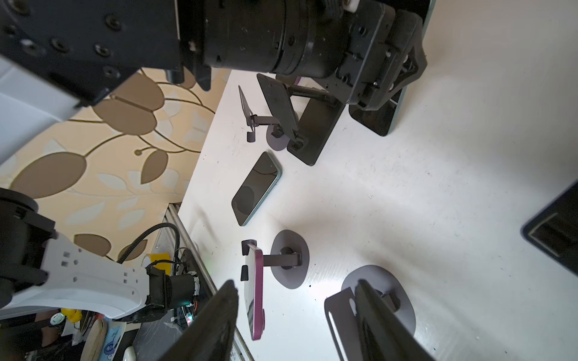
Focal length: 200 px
In this picture, how far from the camera is the phone at (263, 176), in mm? Answer in JSON.
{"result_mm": 402}

longest dimension the phone at (263, 176)
In mm, please. Answer in JSON.
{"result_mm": 146}

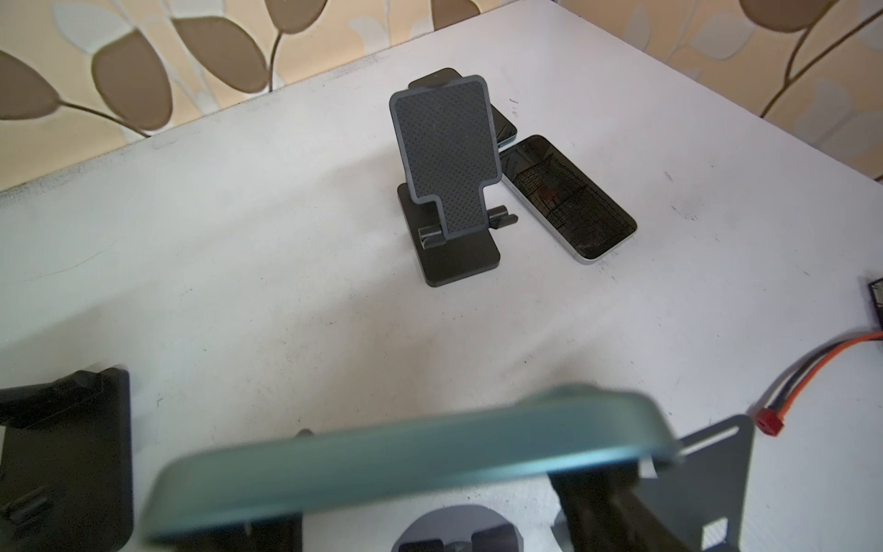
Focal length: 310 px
In this picture, how far from the camera is the phone at (565, 200), in mm? Answer in JSON.
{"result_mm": 300}

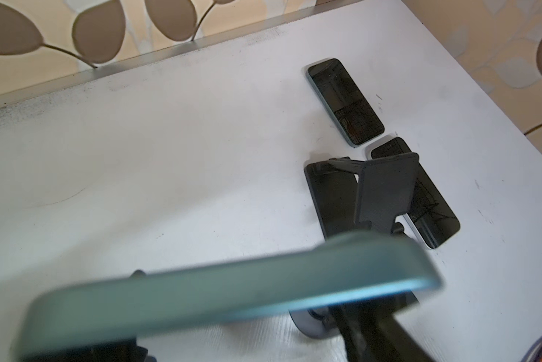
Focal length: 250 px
In this picture, how far from the camera is the phone at (350, 110), in mm? Answer in JSON.
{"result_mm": 395}

